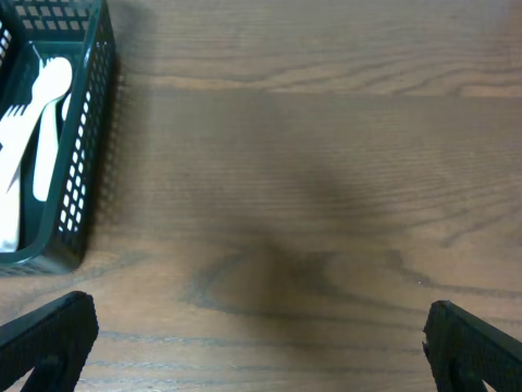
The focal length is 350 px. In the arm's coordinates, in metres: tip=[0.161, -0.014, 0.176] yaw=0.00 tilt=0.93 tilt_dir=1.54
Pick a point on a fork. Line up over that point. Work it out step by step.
Fork: pixel (3, 235)
Going straight down, the gripper lands at: (246, 365)
Gap right in the picture ≈ -0.196 m
Gap up in the picture ≈ 0.089 m
Picture right, in the arm's axes = (cos(yaw), sin(yaw)) = (cos(0.00), sin(0.00)) = (1.000, 0.000)
Picture up, in the arm's axes = (-sin(yaw), cos(yaw)) = (0.000, 1.000)
Move = gap right × picture right + gap up × picture up = -0.196 × (1.000, 0.000) + 0.089 × (0.000, 1.000) = (-0.196, 0.089) m
New position = tip + move = (0.161, -0.014) + (-0.196, 0.089) = (-0.035, 0.075) m
Length of the move = √((-0.196)² + 0.089²) = 0.215 m
Lined up before moving (within 0.02 m)? 0.215 ≥ 0.02, so no
